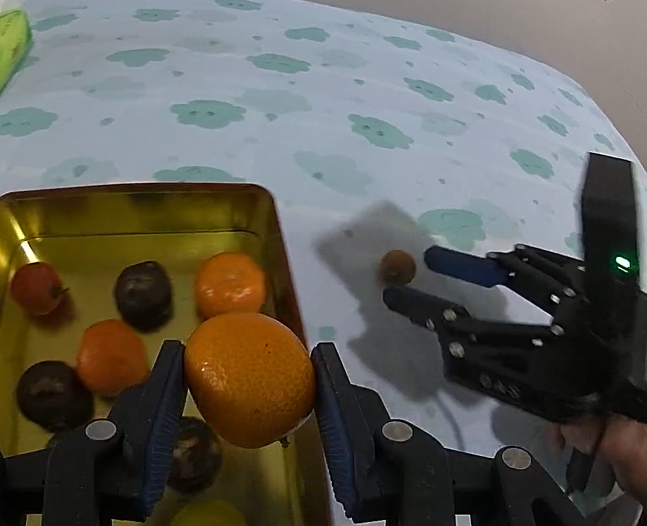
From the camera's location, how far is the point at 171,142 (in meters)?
0.309

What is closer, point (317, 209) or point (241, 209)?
point (241, 209)

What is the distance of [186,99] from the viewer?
1.133 feet

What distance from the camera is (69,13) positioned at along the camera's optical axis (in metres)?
0.410

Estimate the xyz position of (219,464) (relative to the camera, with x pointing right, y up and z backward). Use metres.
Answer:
(-0.047, -0.100, -0.180)

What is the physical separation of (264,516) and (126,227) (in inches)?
7.57

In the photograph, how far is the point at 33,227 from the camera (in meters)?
0.212

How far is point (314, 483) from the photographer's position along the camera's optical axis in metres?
0.172

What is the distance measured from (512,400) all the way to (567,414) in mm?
30

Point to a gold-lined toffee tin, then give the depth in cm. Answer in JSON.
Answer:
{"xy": [139, 195], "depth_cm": 22.0}

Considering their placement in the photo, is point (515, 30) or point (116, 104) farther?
point (515, 30)

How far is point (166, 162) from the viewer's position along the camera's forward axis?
11.64 inches

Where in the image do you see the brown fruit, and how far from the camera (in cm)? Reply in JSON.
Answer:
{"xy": [399, 266], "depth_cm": 27.0}

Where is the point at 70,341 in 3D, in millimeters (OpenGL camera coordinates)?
(-143, -47, -200)

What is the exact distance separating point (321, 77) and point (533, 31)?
0.734 metres

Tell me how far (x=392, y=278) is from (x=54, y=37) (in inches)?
18.87

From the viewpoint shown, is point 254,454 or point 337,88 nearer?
point 254,454

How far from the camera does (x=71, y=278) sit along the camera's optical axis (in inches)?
8.69

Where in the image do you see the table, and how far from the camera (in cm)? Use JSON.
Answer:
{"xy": [245, 95], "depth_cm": 36.8}

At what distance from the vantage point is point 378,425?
0.083 meters
